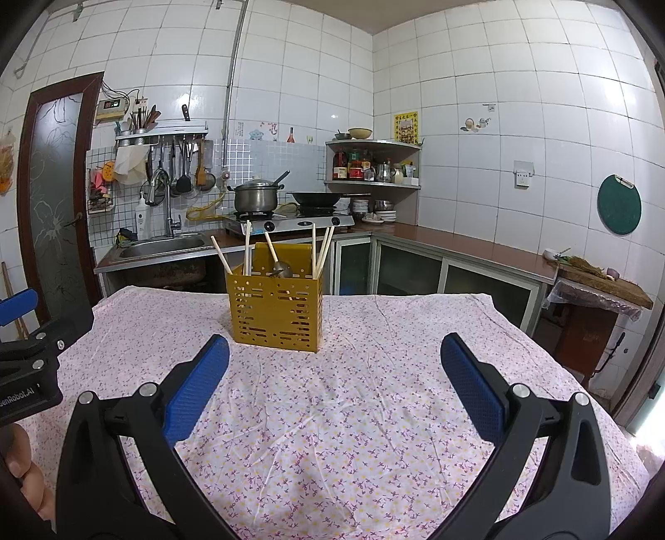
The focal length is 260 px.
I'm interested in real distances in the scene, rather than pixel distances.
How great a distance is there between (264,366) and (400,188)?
6.413 ft

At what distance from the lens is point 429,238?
1475 millimetres

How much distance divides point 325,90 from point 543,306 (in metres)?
2.103

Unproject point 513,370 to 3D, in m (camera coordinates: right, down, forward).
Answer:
(0.306, 0.180, 0.328)

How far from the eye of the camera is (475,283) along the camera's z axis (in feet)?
3.634

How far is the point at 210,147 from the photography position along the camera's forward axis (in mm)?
1352

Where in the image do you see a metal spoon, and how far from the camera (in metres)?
[284, 270], 0.440 metres

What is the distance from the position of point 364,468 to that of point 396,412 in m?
0.096

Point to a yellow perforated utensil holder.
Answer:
(275, 308)

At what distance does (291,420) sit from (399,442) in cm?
13.2

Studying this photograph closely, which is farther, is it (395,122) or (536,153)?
(395,122)

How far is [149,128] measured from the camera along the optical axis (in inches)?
42.10

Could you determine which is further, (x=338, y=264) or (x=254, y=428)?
(x=338, y=264)

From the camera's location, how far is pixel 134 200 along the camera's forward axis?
117.8 centimetres

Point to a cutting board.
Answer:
[601, 283]

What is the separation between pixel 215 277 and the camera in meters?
1.186

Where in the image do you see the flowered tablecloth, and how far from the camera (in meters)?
(353, 399), 0.311 meters

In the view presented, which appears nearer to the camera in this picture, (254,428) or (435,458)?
(435,458)

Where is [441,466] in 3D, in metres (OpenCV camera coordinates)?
(0.118, 0.219, 0.194)

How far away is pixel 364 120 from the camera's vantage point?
2.066 meters

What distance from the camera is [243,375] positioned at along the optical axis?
343 mm
